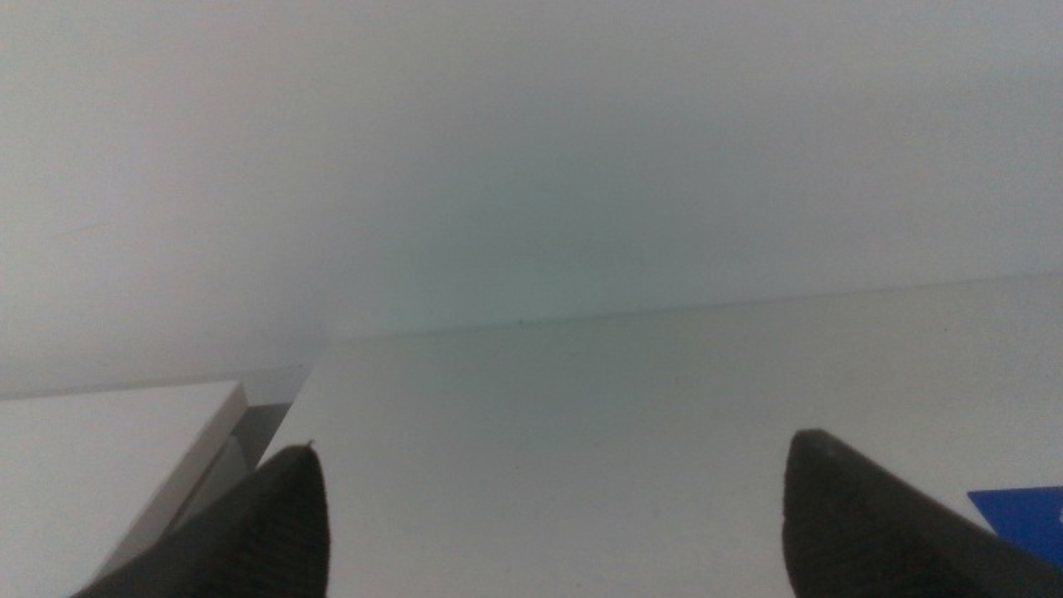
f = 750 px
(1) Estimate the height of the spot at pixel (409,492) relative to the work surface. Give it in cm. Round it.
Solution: It's 0 centimetres up.
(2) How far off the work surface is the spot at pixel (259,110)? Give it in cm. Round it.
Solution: It's 21 centimetres up.
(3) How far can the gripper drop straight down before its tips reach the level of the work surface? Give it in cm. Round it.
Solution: I'd estimate 20 centimetres.
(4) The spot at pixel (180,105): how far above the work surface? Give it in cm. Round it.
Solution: It's 22 centimetres up.
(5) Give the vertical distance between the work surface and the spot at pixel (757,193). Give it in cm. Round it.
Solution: Its height is 10 centimetres.
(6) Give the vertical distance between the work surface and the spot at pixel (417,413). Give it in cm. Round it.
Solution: Its height is 0 centimetres.
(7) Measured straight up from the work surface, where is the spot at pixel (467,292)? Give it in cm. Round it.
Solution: Its height is 3 centimetres.
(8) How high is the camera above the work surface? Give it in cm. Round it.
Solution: It's 28 centimetres up.
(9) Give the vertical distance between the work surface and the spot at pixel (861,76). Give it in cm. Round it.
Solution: Its height is 18 centimetres.
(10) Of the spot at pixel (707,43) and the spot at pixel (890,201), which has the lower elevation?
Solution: It's the spot at pixel (890,201).
